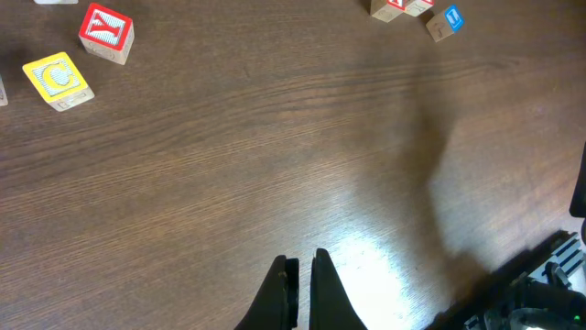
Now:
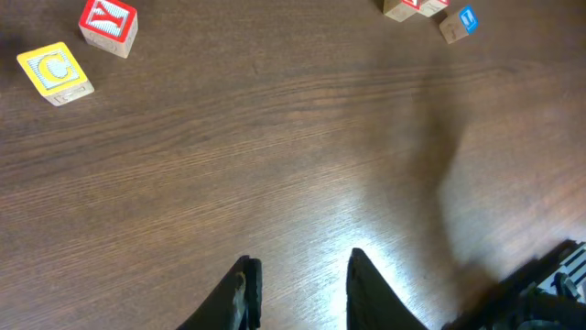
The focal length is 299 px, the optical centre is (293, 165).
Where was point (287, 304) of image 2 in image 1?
hidden
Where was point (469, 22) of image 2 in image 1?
[454, 21]
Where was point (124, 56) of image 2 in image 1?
[122, 63]
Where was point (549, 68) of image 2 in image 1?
[538, 63]
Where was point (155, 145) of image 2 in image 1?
[152, 146]
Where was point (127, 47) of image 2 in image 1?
[125, 54]
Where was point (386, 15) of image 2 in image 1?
[373, 16]
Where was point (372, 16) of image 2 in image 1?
[359, 17]
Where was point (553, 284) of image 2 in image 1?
[544, 273]
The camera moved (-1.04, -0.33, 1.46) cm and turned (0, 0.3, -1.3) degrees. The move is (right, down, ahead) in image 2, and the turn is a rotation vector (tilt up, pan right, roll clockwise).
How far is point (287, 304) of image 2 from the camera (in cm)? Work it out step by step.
Match in image 1: hidden, so can't triangulate
Estimated depth: about 30.1 cm
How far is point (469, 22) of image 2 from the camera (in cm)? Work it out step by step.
Match in image 1: (454, 21)
Lens distortion: small
With the camera's turn undone = (454, 21) rotated by (0, -0.3, 1.3) degrees = (455, 25)
Shift in x = 455 - 469 = -14 px
Pixels from centre = 455 - 293 = 162 px
Depth = (focal length * move right - pixels from centre * move ahead) / shift = (299 * (-1.04) - 162 * 1.46) / (-14) = (-310.96 - 236.52) / (-14) = -547.48 / (-14) = 39.1 cm
